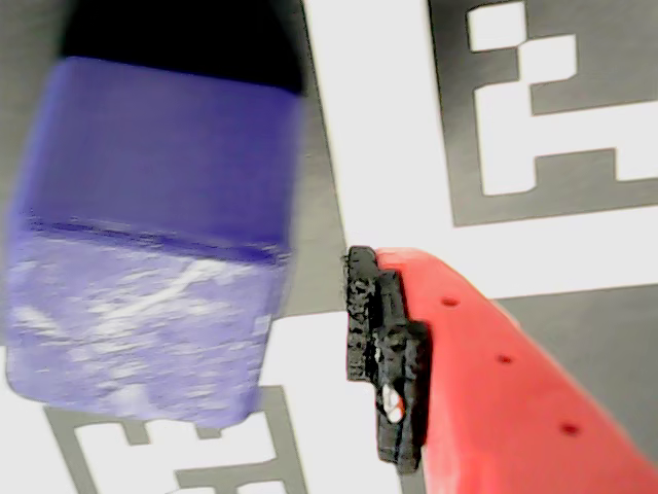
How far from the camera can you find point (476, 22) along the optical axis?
0.06 m

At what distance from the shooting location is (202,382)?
53 millimetres

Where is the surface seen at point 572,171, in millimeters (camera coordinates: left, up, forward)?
(-20, 7, 60)

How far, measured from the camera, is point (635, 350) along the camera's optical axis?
6.7 cm

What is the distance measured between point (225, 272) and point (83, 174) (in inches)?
0.51

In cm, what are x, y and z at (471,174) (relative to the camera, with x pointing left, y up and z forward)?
(-1.1, 0.6, 6.1)

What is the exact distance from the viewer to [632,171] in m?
0.06

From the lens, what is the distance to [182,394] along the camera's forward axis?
5.3 centimetres

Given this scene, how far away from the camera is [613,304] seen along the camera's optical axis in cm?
6.4

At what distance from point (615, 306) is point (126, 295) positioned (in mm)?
45

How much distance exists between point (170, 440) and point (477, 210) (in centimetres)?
4.1

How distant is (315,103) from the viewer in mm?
58

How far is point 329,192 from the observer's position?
6.2 cm

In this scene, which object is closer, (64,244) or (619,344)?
(64,244)

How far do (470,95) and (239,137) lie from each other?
0.02 metres

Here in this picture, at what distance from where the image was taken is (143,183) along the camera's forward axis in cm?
4.9

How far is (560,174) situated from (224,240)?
0.03 metres

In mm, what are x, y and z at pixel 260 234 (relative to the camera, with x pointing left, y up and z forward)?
(7, 1, 49)
